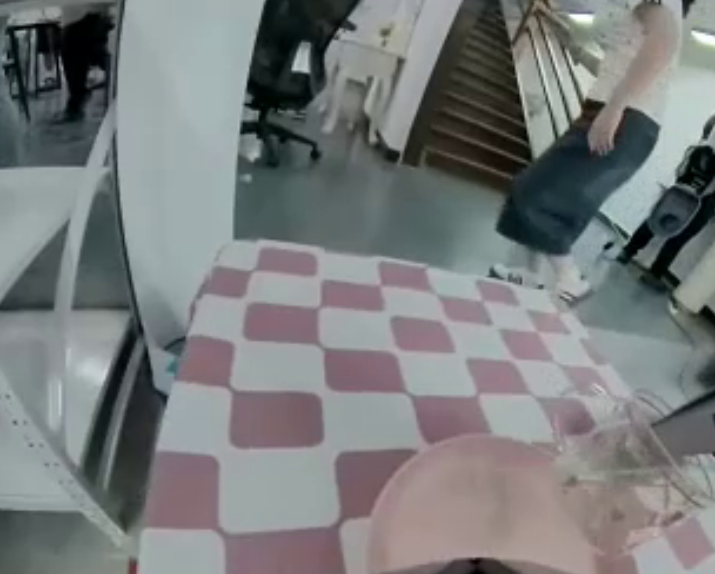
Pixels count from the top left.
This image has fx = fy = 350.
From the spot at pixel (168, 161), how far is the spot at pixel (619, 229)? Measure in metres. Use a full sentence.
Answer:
The distance from the spot at pixel (168, 161) to the spot at pixel (619, 229) is 4.10 metres.
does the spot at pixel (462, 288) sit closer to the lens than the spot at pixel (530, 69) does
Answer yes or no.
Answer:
Yes
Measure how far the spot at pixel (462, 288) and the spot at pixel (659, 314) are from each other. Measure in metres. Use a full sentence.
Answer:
The estimated distance from the spot at pixel (659, 314) to the spot at pixel (462, 288) is 2.33 metres.
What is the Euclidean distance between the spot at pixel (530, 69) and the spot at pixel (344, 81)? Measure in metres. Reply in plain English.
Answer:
Straight-line distance, the spot at pixel (530, 69) to the spot at pixel (344, 81): 2.27 metres.
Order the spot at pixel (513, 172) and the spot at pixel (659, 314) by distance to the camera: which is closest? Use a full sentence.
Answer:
When the spot at pixel (513, 172) and the spot at pixel (659, 314) are compared by distance to the camera, the closer is the spot at pixel (659, 314).
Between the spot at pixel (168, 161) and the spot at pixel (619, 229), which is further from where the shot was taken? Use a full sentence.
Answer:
When the spot at pixel (619, 229) and the spot at pixel (168, 161) are compared by camera distance, the farther is the spot at pixel (619, 229).
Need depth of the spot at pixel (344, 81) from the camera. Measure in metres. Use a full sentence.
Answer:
The spot at pixel (344, 81) has a depth from the camera of 2.84 metres.
